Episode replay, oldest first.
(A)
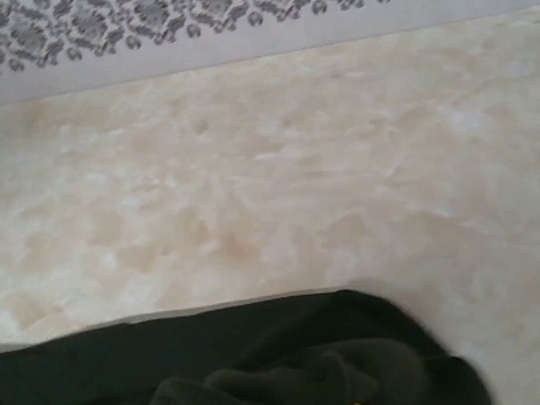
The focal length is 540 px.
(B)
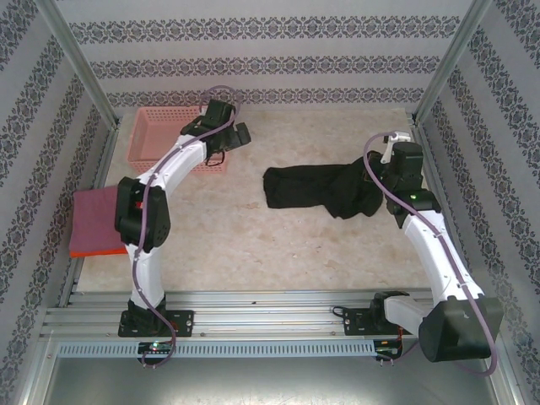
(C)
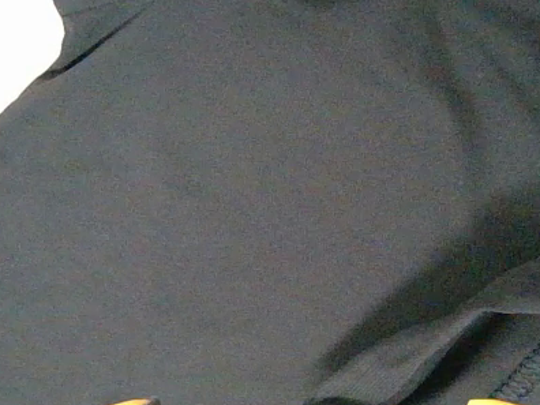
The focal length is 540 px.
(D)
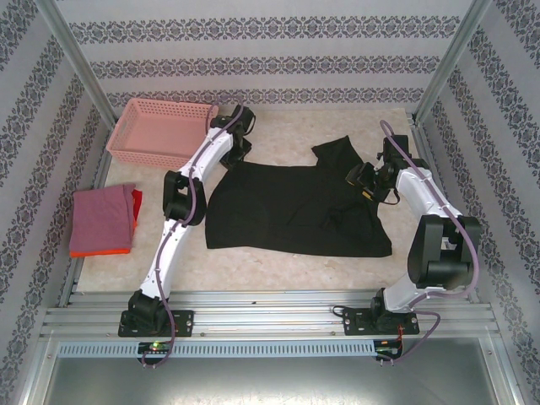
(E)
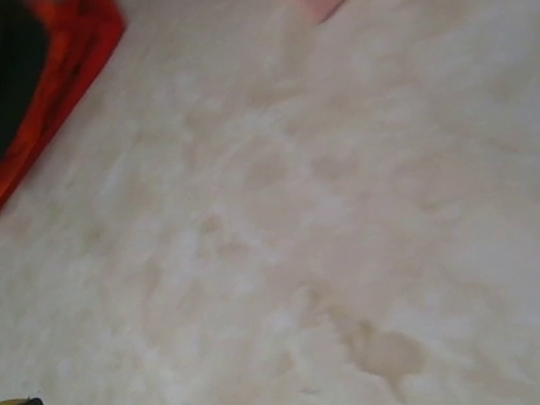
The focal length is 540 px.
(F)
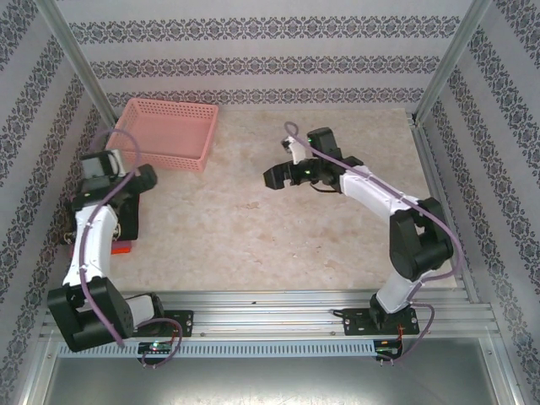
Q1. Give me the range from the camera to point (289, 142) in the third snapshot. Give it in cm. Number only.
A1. 19.6

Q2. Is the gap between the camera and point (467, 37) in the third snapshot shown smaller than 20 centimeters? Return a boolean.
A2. true

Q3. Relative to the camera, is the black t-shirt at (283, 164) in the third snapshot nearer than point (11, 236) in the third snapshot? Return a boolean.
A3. true

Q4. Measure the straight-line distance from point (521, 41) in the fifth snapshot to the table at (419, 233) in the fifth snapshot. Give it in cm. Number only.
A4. 11.5

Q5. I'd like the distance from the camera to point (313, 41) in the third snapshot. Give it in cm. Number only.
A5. 18.4

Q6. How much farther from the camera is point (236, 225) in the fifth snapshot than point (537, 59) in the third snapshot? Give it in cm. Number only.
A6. 19.0

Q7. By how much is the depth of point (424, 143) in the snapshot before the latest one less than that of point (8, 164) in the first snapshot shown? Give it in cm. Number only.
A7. 23.8

